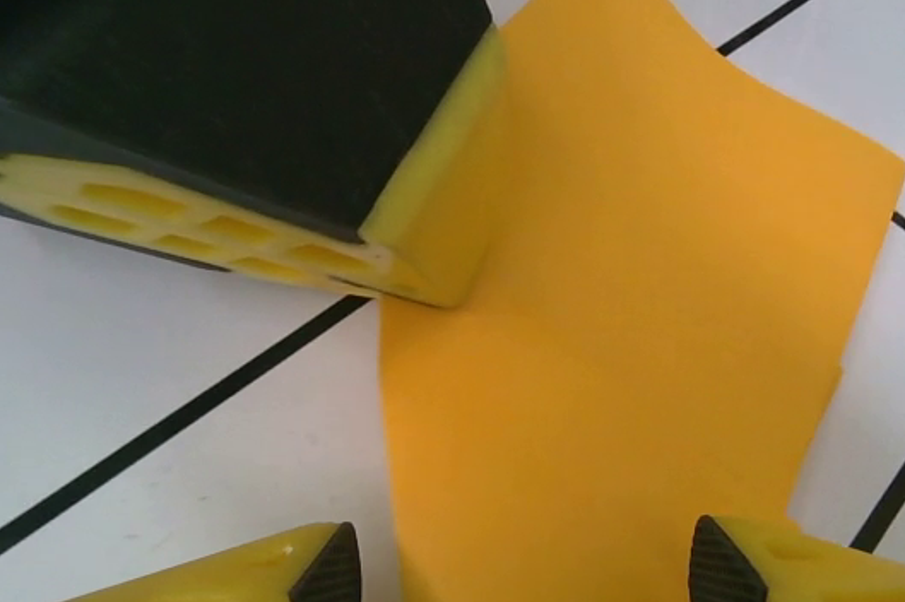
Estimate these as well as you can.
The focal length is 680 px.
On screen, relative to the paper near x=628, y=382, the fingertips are lower.
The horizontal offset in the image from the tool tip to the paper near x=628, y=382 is 0.020 m right.
